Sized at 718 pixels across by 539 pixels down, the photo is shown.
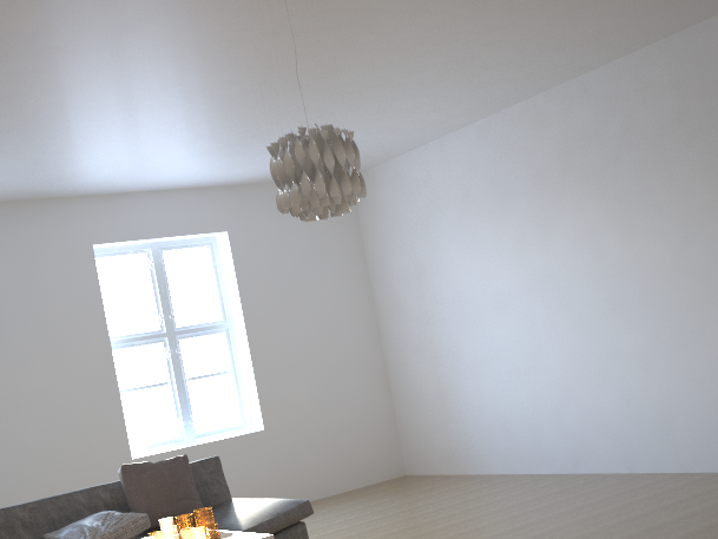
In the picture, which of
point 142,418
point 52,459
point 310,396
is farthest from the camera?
point 310,396

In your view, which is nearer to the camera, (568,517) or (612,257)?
(568,517)

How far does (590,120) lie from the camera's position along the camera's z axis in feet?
24.1

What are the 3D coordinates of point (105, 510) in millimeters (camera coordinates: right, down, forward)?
(-1370, 1298, 5547)

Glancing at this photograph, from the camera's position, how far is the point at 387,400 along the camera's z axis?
952cm

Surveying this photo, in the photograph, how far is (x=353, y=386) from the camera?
30.6 ft

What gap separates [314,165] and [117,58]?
1.59 m

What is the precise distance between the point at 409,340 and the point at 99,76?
4603mm

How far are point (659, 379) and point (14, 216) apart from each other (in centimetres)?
484

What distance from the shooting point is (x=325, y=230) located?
9.47 metres

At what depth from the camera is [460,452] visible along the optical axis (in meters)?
8.84

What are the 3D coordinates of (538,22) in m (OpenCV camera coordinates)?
(0.98, -1.35, 5.88)

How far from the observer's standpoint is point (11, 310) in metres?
7.76

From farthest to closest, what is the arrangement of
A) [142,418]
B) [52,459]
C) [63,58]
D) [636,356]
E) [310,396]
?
[310,396], [142,418], [52,459], [636,356], [63,58]

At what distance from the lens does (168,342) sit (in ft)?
28.3

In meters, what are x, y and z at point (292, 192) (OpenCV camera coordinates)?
(-0.25, -0.28, 3.94)

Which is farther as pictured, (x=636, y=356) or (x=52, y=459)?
(x=52, y=459)

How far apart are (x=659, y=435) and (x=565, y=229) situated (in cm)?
161

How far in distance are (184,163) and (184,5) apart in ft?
10.6

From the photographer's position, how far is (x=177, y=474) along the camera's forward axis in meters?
5.69

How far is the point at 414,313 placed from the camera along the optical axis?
30.0 feet

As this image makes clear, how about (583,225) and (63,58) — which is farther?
(583,225)

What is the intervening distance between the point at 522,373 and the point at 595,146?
6.12 ft
